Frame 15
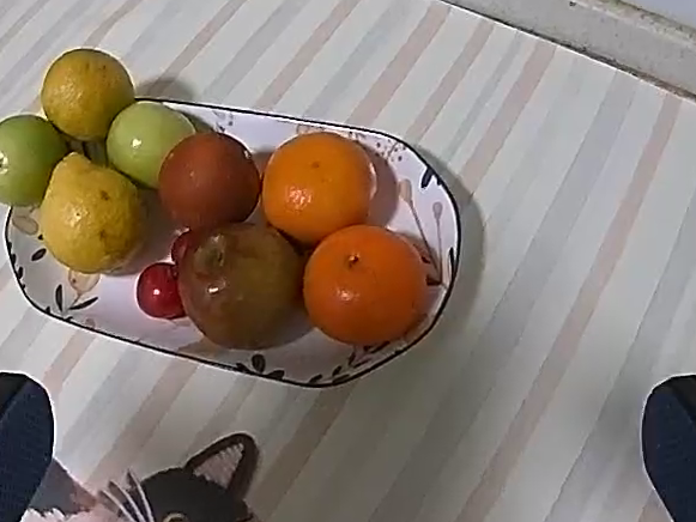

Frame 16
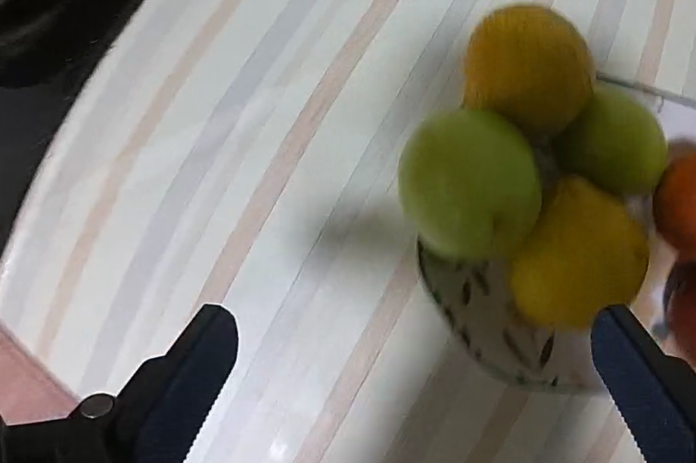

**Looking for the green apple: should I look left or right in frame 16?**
Right

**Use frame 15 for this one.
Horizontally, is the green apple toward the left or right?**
Left

